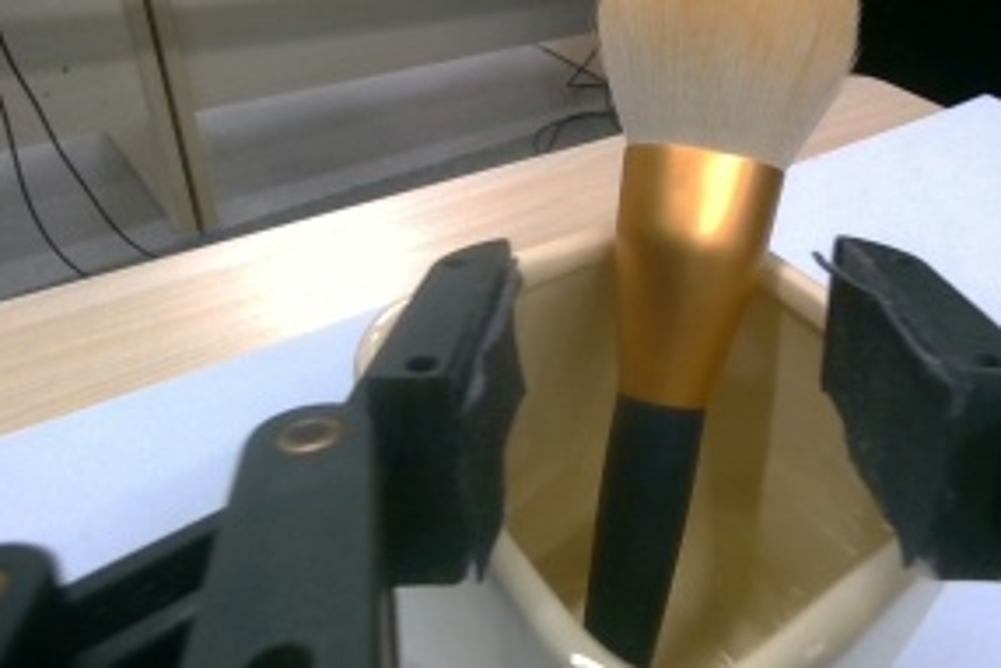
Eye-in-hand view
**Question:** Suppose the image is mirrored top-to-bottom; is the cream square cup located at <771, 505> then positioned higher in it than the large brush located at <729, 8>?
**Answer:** yes

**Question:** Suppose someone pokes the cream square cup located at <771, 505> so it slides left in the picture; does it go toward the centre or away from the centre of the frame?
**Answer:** toward the centre

